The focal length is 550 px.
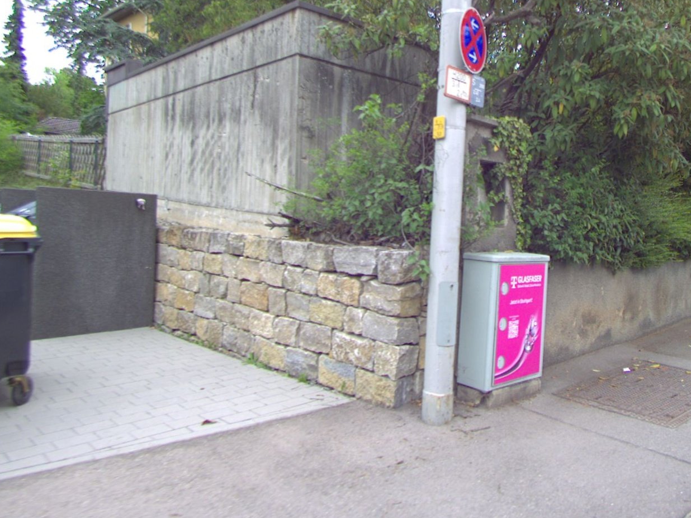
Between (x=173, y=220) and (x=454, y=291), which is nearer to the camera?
(x=454, y=291)

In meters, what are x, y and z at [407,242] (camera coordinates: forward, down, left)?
(4.21, -0.12, -0.48)

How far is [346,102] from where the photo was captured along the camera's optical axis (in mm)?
6037

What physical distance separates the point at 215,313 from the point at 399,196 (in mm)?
2647

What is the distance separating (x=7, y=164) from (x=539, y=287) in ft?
46.9

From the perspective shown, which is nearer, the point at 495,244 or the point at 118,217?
the point at 495,244

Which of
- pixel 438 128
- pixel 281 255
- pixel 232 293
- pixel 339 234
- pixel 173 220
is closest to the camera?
pixel 438 128

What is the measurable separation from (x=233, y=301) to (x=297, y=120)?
6.25 feet

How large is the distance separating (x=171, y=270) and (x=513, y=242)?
4.37m

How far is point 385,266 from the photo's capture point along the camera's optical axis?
4150mm

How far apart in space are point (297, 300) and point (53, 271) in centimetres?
321

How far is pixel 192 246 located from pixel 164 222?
0.88m

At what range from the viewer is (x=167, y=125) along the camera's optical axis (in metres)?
8.05

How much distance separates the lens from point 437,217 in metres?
3.82

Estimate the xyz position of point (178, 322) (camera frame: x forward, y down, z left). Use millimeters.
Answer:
(6934, 731, 1995)

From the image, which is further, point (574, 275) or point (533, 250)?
point (574, 275)

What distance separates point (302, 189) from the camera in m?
5.25

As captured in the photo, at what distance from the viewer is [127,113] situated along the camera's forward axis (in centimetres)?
921

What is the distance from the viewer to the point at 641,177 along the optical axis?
613cm

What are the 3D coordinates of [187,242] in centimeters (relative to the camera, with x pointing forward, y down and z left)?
(681, -19, 186)

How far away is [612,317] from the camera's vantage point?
19.5ft

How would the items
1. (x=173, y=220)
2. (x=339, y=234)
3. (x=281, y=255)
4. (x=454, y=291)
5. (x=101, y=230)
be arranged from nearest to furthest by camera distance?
(x=454, y=291) < (x=339, y=234) < (x=281, y=255) < (x=101, y=230) < (x=173, y=220)

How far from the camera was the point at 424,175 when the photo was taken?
13.6 feet
